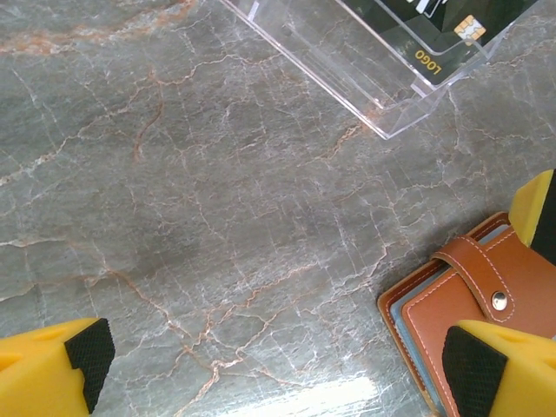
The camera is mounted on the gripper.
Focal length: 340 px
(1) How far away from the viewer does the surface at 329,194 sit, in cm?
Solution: 18.0 cm
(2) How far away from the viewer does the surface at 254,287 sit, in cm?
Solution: 16.5 cm
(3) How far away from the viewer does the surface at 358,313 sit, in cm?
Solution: 18.0 cm
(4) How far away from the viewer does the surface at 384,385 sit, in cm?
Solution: 18.1 cm
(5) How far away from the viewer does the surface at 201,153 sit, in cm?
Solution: 16.2 cm
